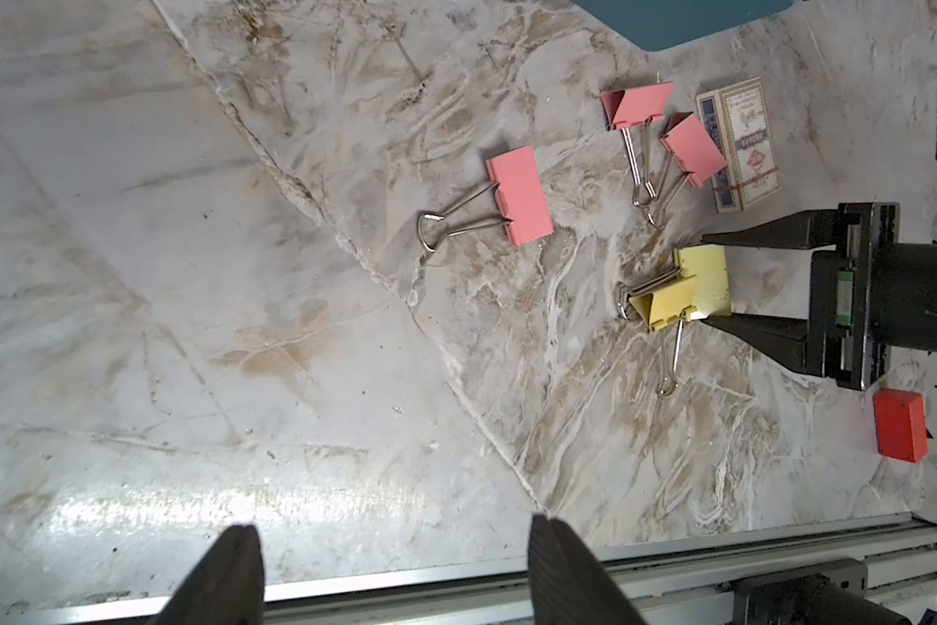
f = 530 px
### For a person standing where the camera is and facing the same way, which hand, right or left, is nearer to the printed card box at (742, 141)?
right

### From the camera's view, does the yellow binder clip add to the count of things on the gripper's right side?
yes

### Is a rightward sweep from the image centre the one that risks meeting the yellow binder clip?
yes

